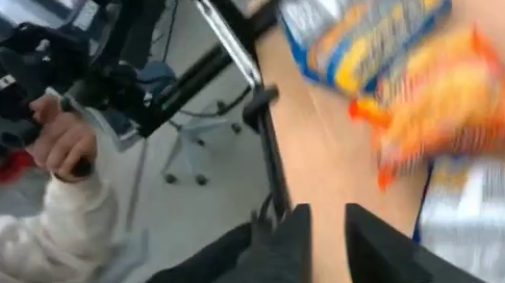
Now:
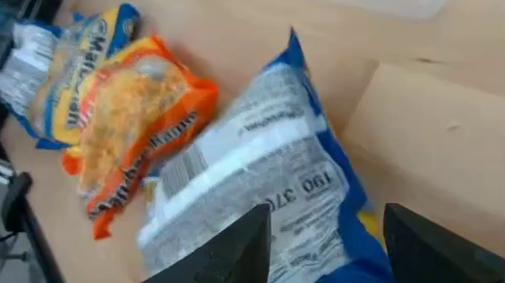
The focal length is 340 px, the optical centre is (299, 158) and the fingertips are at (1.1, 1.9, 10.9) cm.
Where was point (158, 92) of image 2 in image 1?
[490, 100]
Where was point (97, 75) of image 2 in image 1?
[433, 60]
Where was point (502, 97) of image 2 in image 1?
out of view
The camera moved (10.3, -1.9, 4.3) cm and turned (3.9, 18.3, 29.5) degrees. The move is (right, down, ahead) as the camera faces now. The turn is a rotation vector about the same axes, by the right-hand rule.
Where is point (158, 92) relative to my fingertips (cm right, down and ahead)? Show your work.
Match in image 1: (490, 100)
Lens distortion: small
With the camera's turn undone = (490, 100) rotated by (-3.9, -18.3, -29.5) degrees = (328, 76)
Disparity in x = 328 − 158 = 170 px
Pixels from centre = 328 − 299 = 29 px
Depth = (focal length × move right − pixels from centre × move ahead) ÷ disparity = (340 × 10.3 − 29 × 4.3) ÷ 170 = (3502 − 124.7) ÷ 170 = 3377.3 ÷ 170 = 19.9 cm
Right of the camera = (x − centre x) × depth ÷ focal length = (158 − 299) × 19.9 ÷ 340 = -8.3 cm
Down from the camera = (y − centre y) × depth ÷ focal length = (92 − 158) × 19.9 ÷ 340 = -3.9 cm
From the fingertips = (right, down, depth) − fingertips = (-8.3, -3.9, 19.9) − (1.1, 1.9, 10.9) = (-9.4, -5.8, 9.0) cm
Between the fingers? no
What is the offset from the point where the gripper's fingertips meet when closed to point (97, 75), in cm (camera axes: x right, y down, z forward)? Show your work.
Match in image 1: (433, 60)
Lens distortion: small
With the camera's turn undone = (433, 60) rotated by (-3.9, -18.3, -29.5) degrees = (267, 65)
Disparity in x = 267 − 97 = 170 px
Pixels from centre = 267 − 299 = -32 px
Depth = (focal length × move right − pixels from centre × move ahead) ÷ disparity = (340 × 10.3 − (-32) × 4.3) ÷ 170 = (3502 − (-137.6)) ÷ 170 = 3639.6 ÷ 170 = 21.4 cm
Right of the camera = (x − centre x) × depth ÷ focal length = (97 − 299) × 21.4 ÷ 340 = -12.7 cm
Down from the camera = (y − centre y) × depth ÷ focal length = (75 − 158) × 21.4 ÷ 340 = -5.2 cm
From the fingertips = (right, down, depth) − fingertips = (-12.7, -5.2, 21.4) − (1.1, 1.9, 10.9) = (-13.8, -7.1, 10.5) cm
Between the fingers? no
